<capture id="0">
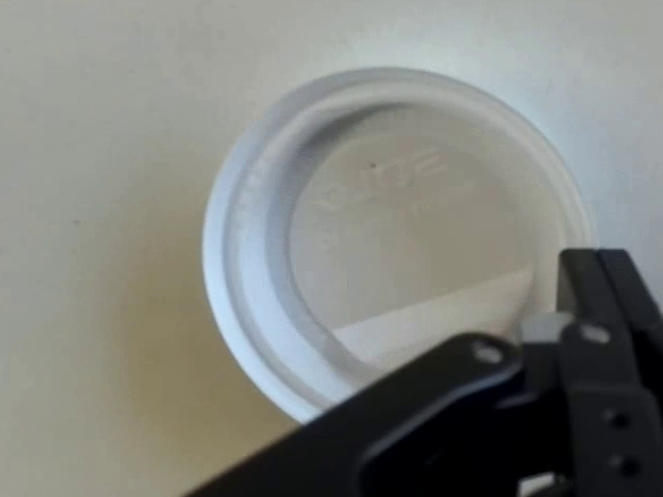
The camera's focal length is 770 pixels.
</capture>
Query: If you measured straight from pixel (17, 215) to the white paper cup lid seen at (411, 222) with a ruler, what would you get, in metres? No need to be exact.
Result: 0.10 m
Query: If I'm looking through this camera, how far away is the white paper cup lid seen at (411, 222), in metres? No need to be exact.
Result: 0.20 m
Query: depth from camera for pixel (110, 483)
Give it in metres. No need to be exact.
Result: 0.24 m
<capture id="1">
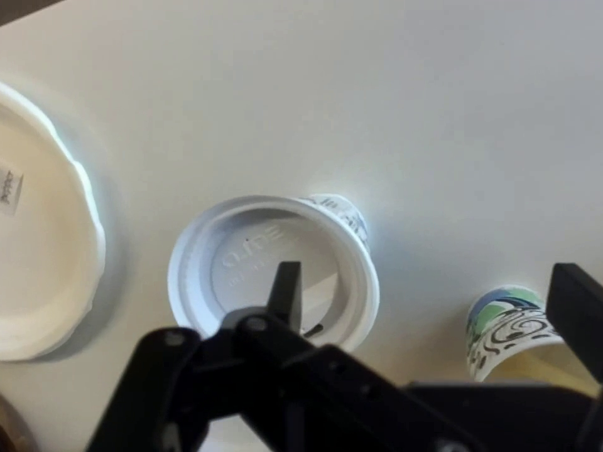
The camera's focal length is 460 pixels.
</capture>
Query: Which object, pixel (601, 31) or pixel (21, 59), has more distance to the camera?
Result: Pixel (21, 59)
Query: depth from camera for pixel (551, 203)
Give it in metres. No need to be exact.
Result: 0.29 m
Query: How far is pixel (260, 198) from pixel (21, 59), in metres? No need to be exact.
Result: 0.26 m
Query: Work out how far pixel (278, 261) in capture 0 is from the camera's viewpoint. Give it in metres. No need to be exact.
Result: 0.20 m
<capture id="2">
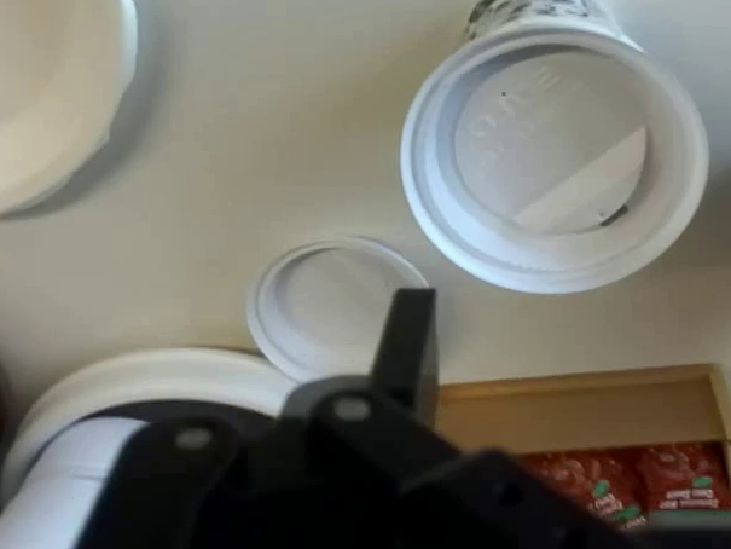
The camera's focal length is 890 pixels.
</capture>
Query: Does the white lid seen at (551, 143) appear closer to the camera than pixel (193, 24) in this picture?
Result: Yes
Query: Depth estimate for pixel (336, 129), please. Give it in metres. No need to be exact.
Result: 0.40 m
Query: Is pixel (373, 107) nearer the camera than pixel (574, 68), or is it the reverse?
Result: Pixel (574, 68)
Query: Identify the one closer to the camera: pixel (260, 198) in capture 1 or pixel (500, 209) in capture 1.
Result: Pixel (260, 198) in capture 1
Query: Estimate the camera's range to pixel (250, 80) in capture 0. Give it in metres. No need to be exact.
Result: 0.19 m
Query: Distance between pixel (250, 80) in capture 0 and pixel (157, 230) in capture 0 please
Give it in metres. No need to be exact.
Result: 0.05 m
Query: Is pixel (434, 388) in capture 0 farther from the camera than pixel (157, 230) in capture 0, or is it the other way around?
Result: Pixel (157, 230) in capture 0
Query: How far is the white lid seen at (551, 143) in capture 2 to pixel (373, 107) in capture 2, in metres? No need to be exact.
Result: 0.14 m
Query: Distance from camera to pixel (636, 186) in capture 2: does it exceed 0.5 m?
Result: No
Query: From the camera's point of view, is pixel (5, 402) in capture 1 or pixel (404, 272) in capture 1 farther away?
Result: Pixel (5, 402) in capture 1
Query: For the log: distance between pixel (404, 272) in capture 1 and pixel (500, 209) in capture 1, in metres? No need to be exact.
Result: 0.08 m
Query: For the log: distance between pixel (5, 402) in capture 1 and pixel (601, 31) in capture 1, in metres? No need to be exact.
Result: 0.54 m
